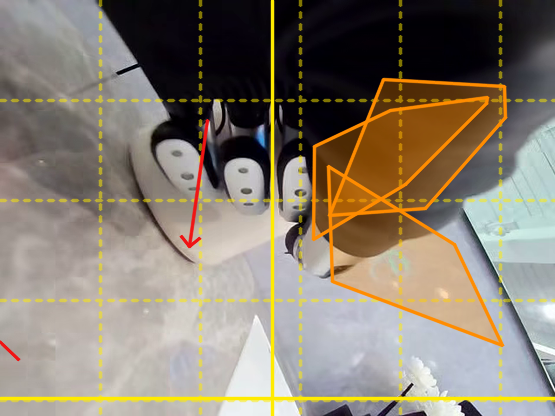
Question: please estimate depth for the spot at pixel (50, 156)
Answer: approx. 8.0 centimeters

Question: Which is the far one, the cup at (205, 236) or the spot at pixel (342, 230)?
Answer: the cup at (205, 236)

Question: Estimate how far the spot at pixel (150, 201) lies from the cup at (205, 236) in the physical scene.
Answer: approx. 3.1 centimeters

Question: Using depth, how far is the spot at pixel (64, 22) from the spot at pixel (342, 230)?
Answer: approx. 17.0 centimeters

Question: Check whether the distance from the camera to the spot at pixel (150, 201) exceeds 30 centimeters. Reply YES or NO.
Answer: NO

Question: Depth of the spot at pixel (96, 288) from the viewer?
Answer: approx. 7.1 centimeters

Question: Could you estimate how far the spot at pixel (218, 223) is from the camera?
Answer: approx. 13.5 centimeters

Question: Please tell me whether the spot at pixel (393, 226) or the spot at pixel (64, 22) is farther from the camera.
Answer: the spot at pixel (64, 22)

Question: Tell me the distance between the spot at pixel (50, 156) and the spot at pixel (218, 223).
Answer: approx. 7.0 centimeters

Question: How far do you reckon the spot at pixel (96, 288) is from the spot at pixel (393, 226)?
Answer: approx. 8.5 centimeters

